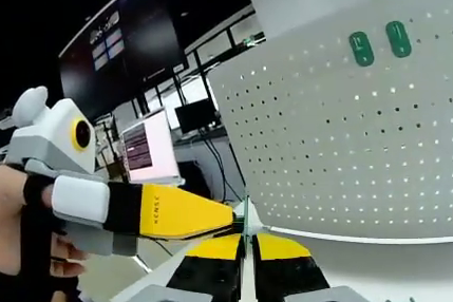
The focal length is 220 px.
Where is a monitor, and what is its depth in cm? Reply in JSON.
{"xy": [195, 115], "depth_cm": 295.4}
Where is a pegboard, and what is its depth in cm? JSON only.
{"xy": [407, 157], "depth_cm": 24.2}
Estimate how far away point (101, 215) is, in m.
0.085
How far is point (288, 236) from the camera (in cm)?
43.0
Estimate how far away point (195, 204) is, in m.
0.109
